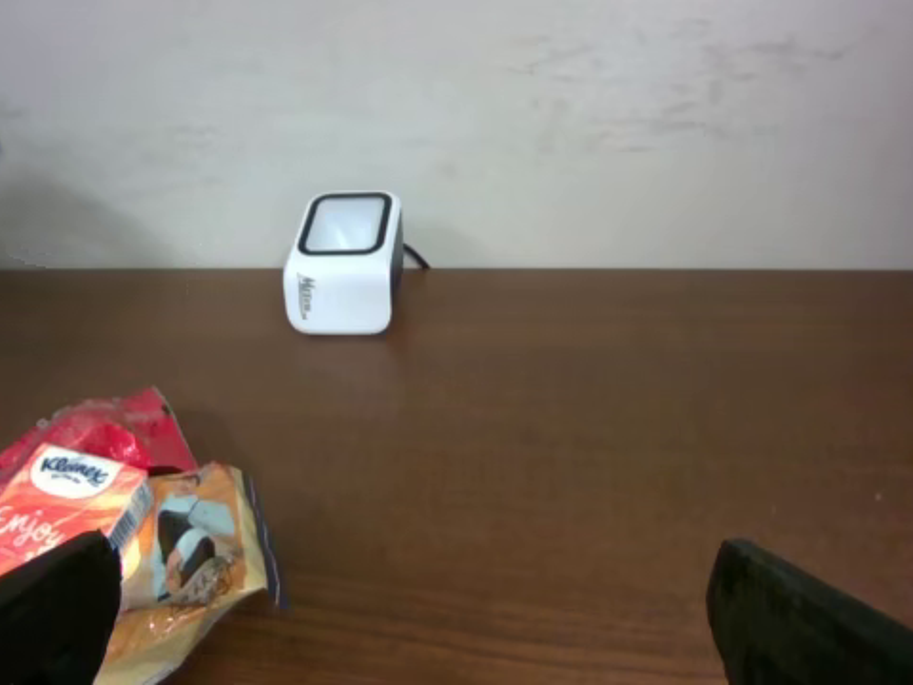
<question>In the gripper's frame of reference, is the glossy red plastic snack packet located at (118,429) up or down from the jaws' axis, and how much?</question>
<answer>It's 11.3 cm down.</answer>
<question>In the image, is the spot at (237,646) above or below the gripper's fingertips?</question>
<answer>In the image, the spot at (237,646) is below the gripper's fingertips.</answer>
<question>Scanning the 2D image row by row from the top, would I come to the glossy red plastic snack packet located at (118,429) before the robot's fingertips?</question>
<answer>Yes.</answer>
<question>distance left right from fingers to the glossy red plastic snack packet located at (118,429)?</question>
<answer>16.1 cm to the left.</answer>
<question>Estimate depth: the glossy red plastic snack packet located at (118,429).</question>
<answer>That's 33.6 cm.</answer>
